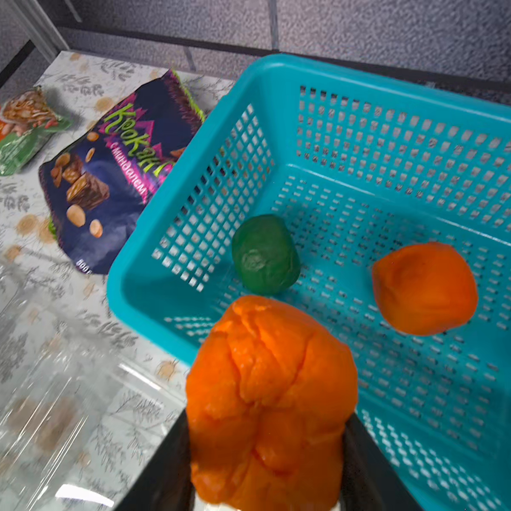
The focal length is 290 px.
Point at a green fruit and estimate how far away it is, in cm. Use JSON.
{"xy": [265, 258], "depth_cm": 24.1}
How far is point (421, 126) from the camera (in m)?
0.247
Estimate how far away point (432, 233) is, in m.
0.295
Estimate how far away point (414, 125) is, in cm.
25.1
